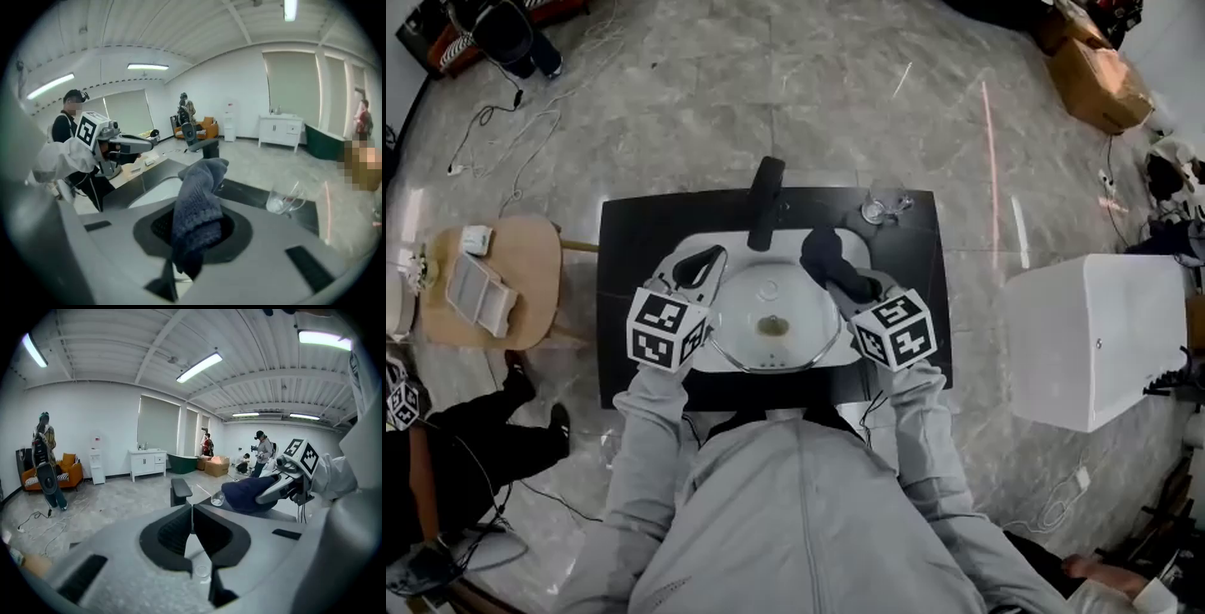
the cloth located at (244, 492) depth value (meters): 0.18
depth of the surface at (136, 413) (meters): 2.19
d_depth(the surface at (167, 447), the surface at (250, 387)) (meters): 1.33
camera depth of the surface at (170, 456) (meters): 2.83
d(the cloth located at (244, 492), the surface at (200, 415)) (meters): 4.21
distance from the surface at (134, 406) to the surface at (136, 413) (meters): 0.20
